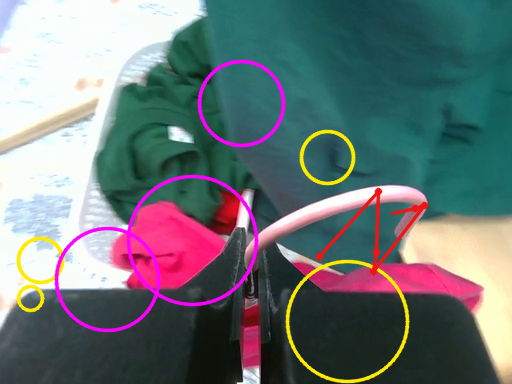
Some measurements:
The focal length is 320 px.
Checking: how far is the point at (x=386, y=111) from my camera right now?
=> 34.5 cm
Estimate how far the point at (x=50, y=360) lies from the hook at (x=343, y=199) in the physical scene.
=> 7.7 cm
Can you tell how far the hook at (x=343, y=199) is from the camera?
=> 9.0 cm
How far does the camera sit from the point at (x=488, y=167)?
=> 39.4 cm
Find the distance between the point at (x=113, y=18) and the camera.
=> 62.5 cm
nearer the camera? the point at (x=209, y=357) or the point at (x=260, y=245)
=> the point at (x=209, y=357)
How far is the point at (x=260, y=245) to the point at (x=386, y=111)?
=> 30.2 cm
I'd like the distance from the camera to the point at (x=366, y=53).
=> 24.9 cm
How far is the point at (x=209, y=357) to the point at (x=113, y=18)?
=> 74.7 cm
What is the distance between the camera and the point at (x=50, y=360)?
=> 3.0 cm
